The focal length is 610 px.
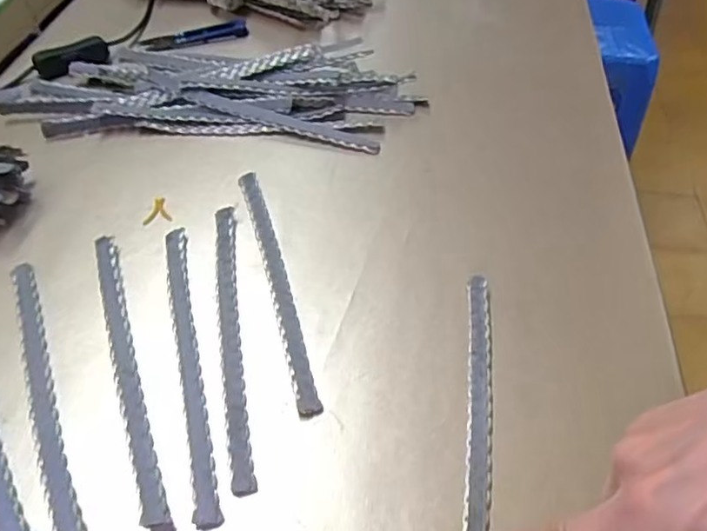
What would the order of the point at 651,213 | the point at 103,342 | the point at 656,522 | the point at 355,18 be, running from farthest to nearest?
the point at 651,213 → the point at 355,18 → the point at 103,342 → the point at 656,522

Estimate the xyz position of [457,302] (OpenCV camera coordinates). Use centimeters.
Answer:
(6.4, 2.2, 37.3)

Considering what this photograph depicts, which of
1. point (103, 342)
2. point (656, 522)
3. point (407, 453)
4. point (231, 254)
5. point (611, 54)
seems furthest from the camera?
point (611, 54)

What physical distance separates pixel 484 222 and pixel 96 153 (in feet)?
0.96

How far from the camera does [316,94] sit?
49.1 cm

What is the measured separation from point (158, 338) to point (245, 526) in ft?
0.39

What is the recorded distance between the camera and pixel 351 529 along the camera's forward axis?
0.29 meters

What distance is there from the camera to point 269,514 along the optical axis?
0.958ft

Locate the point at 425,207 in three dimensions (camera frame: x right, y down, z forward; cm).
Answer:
(5.1, -4.1, 42.9)

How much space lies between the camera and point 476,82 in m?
0.54

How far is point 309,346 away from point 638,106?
100.3cm

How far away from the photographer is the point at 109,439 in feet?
1.02

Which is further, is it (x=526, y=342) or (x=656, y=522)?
(x=526, y=342)

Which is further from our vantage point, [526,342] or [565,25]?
[565,25]

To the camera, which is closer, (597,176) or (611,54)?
(597,176)

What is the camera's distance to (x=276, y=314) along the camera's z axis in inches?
14.26

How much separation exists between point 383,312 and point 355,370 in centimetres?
4.3

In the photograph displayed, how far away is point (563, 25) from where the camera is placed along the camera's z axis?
60.8 centimetres

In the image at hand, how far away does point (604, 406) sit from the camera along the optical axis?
13.09 inches

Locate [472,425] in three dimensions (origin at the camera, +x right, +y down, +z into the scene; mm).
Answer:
(62, 84, 317)

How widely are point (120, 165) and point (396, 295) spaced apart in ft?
0.75

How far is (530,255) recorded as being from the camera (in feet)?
1.33

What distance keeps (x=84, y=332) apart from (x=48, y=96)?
234 mm
